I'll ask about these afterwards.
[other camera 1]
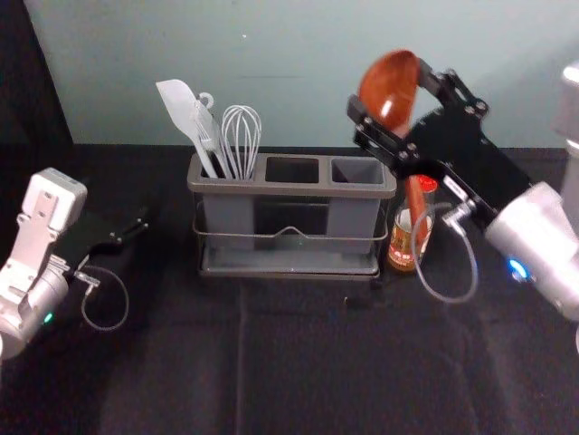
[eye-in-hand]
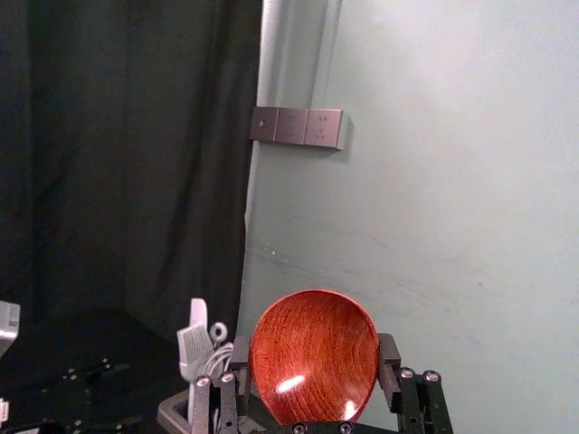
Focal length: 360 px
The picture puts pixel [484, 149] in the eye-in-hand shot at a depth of 0.68 m.
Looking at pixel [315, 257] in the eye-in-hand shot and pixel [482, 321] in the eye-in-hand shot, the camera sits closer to pixel [482, 321] in the eye-in-hand shot.
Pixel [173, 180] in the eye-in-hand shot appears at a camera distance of 0.87 m.
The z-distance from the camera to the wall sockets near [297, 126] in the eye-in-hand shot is 0.86 m.
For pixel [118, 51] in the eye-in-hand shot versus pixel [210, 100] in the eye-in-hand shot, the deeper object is pixel [210, 100] in the eye-in-hand shot.
